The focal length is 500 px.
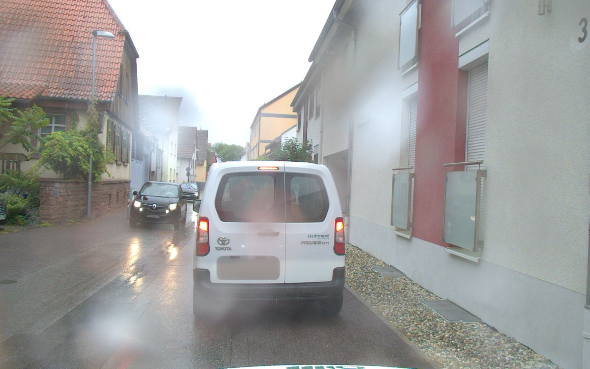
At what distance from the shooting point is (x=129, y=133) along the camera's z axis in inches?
1029

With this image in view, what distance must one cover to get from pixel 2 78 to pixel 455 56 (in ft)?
57.5

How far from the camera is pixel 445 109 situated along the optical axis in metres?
7.42

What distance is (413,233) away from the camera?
8661 mm

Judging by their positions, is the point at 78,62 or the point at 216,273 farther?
the point at 78,62

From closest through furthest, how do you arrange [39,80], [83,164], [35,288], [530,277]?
[530,277]
[35,288]
[83,164]
[39,80]

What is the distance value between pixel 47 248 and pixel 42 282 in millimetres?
3620

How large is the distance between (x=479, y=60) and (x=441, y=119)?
1281 mm

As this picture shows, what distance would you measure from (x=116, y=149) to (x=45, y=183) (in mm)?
6863

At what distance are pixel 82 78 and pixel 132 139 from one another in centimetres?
817

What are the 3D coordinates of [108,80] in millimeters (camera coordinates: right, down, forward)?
(-7499, -3775, 19505)

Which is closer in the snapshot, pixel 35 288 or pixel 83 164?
pixel 35 288

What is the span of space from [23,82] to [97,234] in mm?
7962

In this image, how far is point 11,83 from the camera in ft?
60.2

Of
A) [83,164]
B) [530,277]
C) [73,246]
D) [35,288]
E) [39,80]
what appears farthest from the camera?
[39,80]

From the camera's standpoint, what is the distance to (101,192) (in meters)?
18.8

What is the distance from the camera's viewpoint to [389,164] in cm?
1033

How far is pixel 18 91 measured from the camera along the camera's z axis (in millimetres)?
17719

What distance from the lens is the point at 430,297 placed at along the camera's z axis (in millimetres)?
7237

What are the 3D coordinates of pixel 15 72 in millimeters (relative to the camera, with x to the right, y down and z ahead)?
(-10729, -3930, 18742)

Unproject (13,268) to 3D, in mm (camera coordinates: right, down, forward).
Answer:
(-4746, 1378, 8229)

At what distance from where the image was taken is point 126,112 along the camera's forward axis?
23.8m
